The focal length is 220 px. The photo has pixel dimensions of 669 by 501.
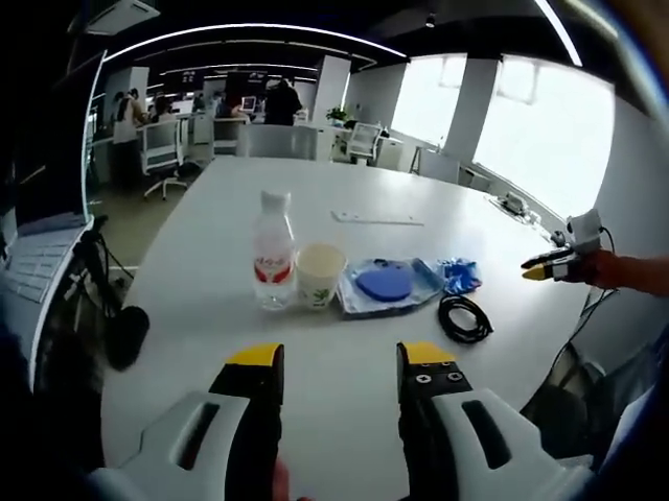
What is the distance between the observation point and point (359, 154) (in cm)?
322.9

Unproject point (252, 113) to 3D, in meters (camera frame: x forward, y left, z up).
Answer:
(2.611, 1.308, 1.998)

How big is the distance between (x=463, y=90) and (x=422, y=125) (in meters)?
1.099

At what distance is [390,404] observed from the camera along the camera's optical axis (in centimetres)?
21.5

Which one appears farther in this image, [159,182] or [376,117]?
[376,117]

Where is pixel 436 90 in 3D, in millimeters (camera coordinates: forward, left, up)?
(2802, -1629, 2725)

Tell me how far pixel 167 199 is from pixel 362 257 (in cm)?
259.0

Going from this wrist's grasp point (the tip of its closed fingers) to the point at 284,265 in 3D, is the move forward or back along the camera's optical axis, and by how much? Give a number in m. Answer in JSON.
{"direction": "forward", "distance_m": 0.129}

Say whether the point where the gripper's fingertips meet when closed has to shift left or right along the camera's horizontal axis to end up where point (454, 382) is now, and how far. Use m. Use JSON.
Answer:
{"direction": "right", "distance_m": 0.048}

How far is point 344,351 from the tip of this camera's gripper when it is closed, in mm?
170

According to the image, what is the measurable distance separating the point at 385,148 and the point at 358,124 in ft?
1.965

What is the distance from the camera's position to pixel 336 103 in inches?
194.72

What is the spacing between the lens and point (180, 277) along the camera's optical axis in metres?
0.300

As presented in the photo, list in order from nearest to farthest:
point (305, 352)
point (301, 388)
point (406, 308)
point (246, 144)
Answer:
1. point (301, 388)
2. point (305, 352)
3. point (406, 308)
4. point (246, 144)

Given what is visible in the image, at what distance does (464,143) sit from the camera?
8.178 ft

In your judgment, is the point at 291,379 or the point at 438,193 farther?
the point at 438,193

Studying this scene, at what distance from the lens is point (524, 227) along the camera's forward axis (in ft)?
3.403

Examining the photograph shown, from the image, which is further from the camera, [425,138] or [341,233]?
[425,138]

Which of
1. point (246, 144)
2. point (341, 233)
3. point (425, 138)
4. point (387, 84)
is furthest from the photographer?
point (387, 84)

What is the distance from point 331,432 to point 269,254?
21.5cm

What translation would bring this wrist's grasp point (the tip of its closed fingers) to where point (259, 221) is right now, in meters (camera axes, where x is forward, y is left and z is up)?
(0.108, 0.088, 0.081)

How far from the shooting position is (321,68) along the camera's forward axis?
4.238 metres

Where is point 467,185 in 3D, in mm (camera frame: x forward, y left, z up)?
(2127, -1425, 719)

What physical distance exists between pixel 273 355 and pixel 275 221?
0.541 ft

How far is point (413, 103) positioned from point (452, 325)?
4347mm

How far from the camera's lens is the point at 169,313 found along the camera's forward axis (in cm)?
24.1

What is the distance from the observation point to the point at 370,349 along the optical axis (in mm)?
280
